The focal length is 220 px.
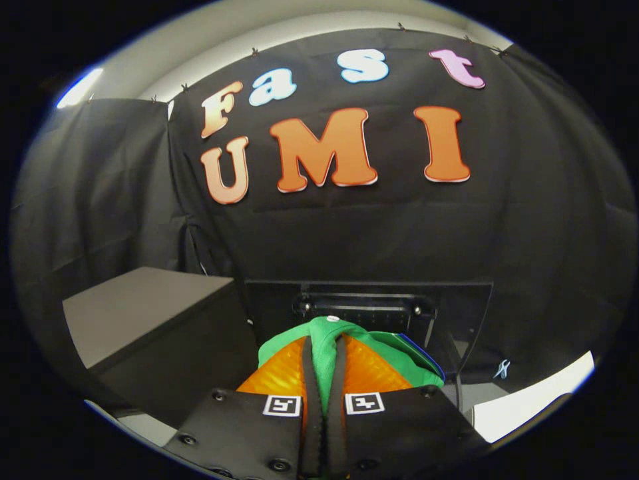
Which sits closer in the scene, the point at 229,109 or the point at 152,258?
the point at 229,109

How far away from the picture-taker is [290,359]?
10.0 cm

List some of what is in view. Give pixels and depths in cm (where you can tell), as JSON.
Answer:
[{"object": "green garment", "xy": [328, 347]}, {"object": "dark box", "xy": [158, 327], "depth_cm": 21.2}, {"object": "washing machine", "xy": [368, 310]}]

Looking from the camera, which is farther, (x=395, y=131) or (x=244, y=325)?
(x=395, y=131)

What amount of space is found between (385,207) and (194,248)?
1067mm

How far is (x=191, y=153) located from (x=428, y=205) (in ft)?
3.98

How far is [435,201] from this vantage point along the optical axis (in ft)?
2.13

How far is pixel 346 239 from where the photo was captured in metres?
0.80

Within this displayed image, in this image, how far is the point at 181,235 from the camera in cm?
108.4

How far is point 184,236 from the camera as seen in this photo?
1.10 m

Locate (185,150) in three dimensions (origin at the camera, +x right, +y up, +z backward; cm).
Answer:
(-78.4, 61.0, -99.9)

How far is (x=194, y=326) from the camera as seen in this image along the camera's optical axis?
0.27m

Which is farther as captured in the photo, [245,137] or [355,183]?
[245,137]

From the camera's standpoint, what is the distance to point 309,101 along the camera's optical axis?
0.70 m

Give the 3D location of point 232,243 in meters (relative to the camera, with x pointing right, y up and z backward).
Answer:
(-0.443, -0.014, -1.053)

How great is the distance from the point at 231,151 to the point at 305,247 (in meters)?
0.62

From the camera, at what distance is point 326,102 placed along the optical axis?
2.229ft

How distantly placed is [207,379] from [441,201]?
32.64 inches
